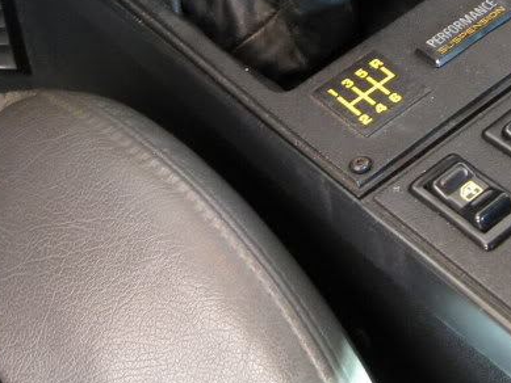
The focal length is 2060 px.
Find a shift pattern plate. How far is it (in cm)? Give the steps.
Location: (369, 95)
Edge pixels: (318, 100), (427, 88)
Apparent size = sqrt((427 - 318)^2 + (100 - 88)^2) = 110 px
Physical size ≈ 4.6 cm
Distance from the camera = focal length * physical size / apparent size = 2060 * 4.6 / 110 = 86.1 cm
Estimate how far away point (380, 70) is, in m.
0.88
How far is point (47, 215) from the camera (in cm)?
83.8
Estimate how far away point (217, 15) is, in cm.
94.8
